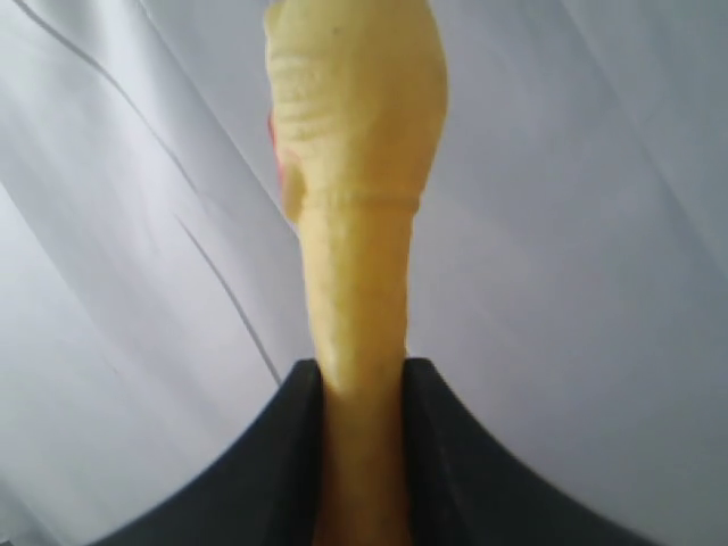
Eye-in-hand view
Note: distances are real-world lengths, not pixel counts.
So how far is the spot at [677, 328] from the spot at [366, 319]?
Answer: 40.4 cm
So how far is the spot at [506, 120] from the spot at [155, 152]?
Answer: 32.3 cm
So how far is the spot at [551, 322] from the spot at [181, 213]?
Answer: 34.8 cm
From the camera, how far is the spot at [155, 152]?
Answer: 53.4 cm
depth check: the spot at [366, 319] vs the spot at [677, 328], which is farther
Answer: the spot at [677, 328]
Camera distance of the spot at [506, 120]?
Answer: 43.5 cm
